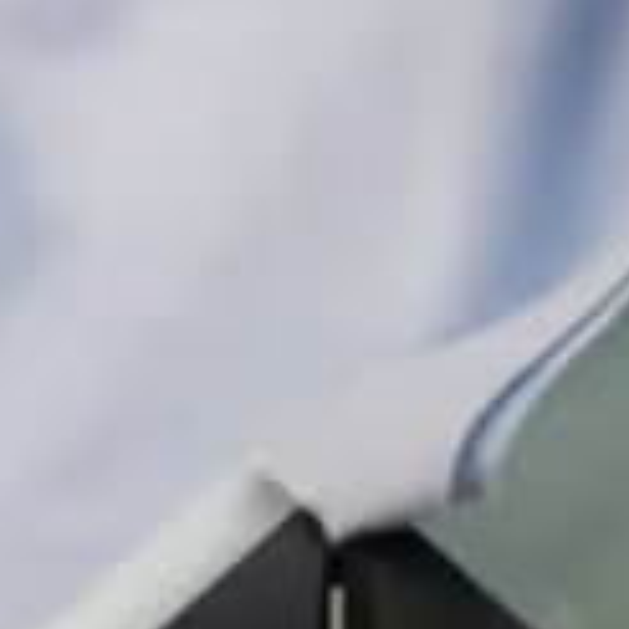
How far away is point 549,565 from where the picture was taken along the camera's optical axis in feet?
1.02

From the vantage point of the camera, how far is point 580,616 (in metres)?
0.31

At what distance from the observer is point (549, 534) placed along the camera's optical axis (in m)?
0.31

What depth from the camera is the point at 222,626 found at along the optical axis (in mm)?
138

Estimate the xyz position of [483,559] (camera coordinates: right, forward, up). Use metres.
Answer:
(0.047, 0.324, -0.068)

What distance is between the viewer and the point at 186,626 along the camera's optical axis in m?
0.14

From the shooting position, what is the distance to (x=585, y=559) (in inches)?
12.01

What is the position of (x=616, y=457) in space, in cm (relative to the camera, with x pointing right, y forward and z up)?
(7.6, 29.6, -3.6)

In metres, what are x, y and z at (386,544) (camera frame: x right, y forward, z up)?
(0.010, 0.168, -0.033)

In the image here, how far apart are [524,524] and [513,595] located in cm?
2.1

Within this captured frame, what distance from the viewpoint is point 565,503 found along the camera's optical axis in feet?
1.00

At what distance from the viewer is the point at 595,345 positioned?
29.5cm

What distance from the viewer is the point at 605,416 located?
0.969 ft
